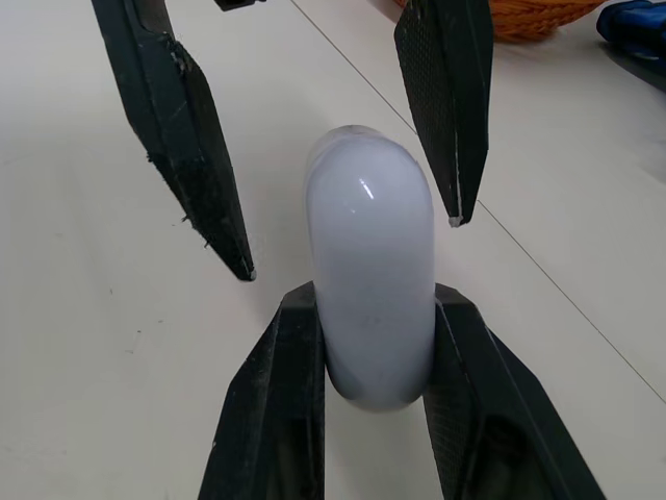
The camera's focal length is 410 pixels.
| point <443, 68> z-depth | 88 millimetres |
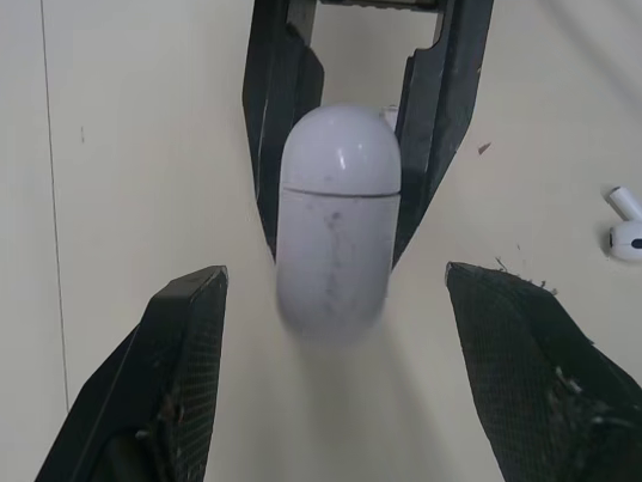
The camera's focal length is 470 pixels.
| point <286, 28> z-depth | 106 millimetres |
